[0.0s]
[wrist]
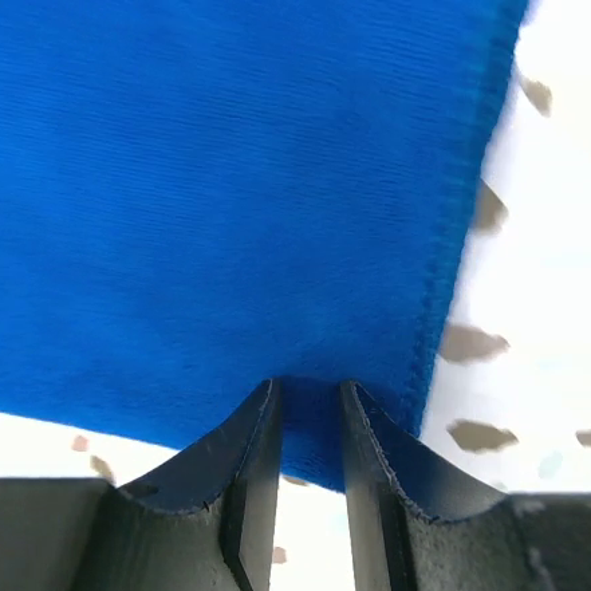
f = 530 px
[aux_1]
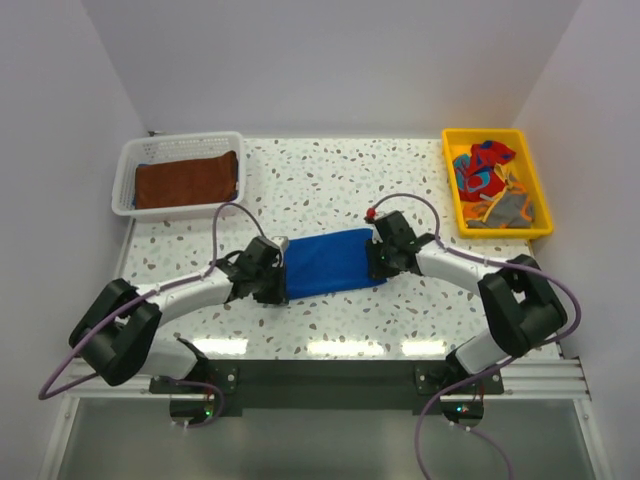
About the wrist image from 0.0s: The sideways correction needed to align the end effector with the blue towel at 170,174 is 0.037 m to the left.
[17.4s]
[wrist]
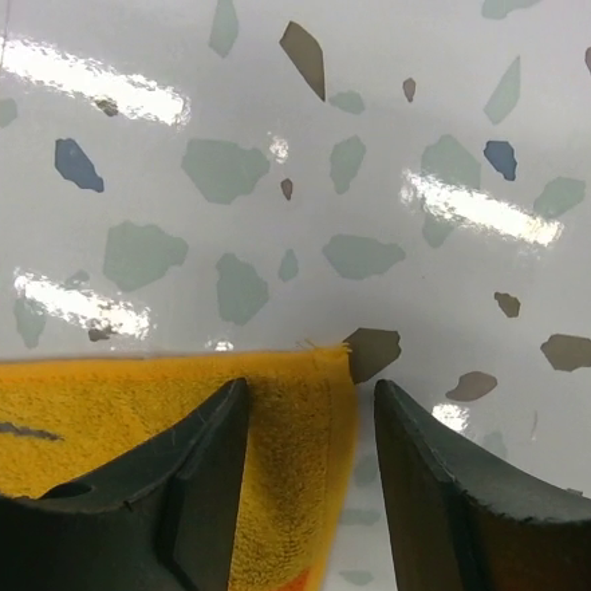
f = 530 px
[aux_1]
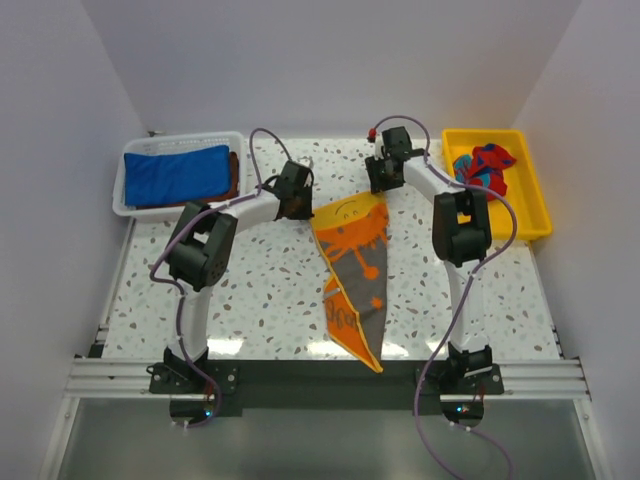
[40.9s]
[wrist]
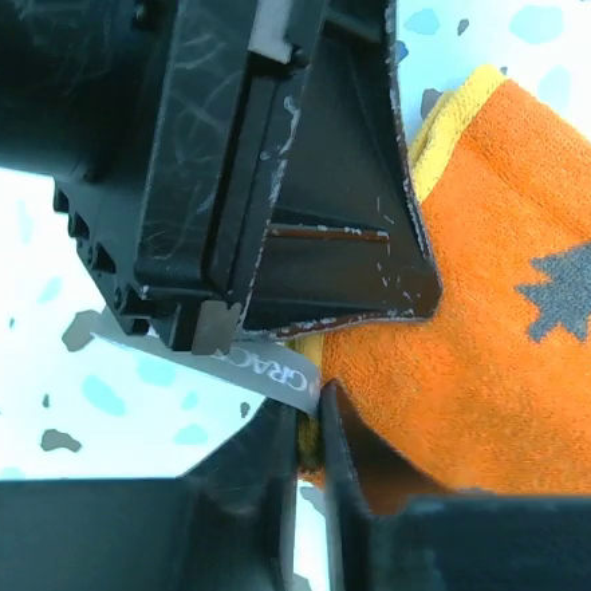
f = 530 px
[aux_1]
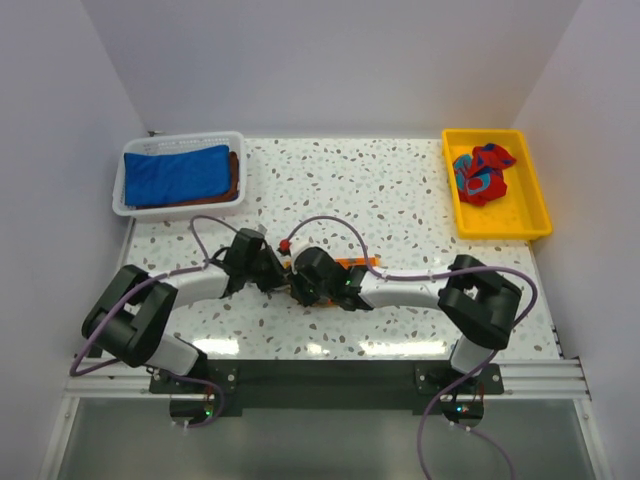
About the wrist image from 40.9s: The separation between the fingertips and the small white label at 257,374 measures 0.024 m.
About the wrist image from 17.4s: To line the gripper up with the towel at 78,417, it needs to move 0.068 m to the left.
